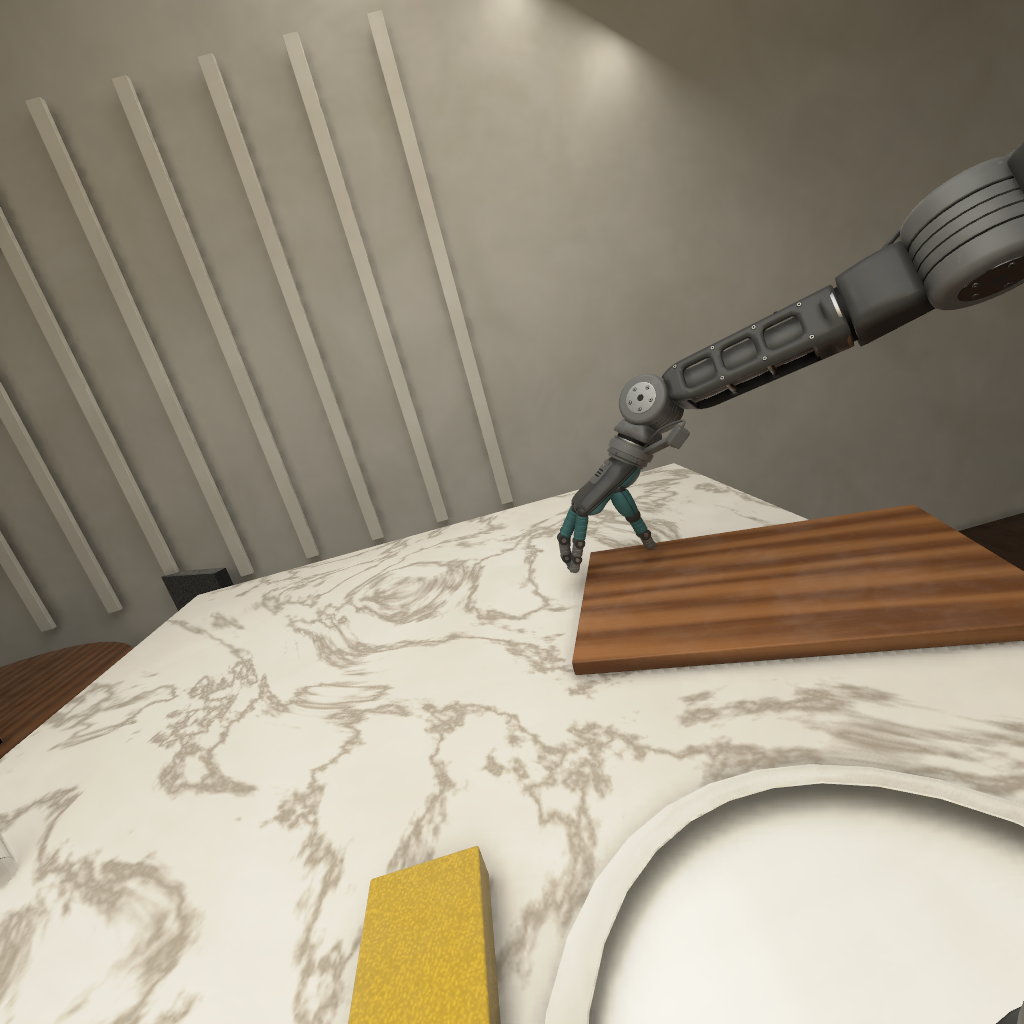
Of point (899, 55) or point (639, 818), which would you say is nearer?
point (639, 818)

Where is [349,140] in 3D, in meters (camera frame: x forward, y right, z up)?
(1.733, -0.568, 1.299)

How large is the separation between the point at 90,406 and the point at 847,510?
3.169m

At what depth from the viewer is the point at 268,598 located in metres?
1.078

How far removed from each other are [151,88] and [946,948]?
8.425 ft

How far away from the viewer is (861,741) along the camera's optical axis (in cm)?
38.8

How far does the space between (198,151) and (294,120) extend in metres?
0.346

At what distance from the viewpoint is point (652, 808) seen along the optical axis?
380mm

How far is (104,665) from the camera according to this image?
1.518 metres

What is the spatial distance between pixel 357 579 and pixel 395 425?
1.087 m

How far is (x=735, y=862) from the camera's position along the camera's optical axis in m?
0.324

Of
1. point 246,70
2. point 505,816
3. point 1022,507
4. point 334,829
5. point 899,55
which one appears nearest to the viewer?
point 505,816

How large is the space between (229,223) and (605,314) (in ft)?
4.637

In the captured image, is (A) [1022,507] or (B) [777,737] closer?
(B) [777,737]

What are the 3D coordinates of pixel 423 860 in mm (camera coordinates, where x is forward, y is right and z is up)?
(388, -69, -273)

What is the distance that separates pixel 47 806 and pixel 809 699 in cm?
83.6

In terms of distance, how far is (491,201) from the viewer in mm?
1824

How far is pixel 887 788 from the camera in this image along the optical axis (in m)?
0.340

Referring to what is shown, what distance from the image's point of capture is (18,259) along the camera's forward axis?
1.683 metres

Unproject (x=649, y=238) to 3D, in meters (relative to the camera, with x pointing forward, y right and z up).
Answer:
(1.909, 0.530, 1.054)

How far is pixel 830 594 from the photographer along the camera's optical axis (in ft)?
1.796

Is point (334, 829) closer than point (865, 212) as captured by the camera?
Yes

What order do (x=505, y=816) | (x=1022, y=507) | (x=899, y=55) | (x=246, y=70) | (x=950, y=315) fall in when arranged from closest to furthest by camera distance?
(x=505, y=816) → (x=246, y=70) → (x=899, y=55) → (x=950, y=315) → (x=1022, y=507)
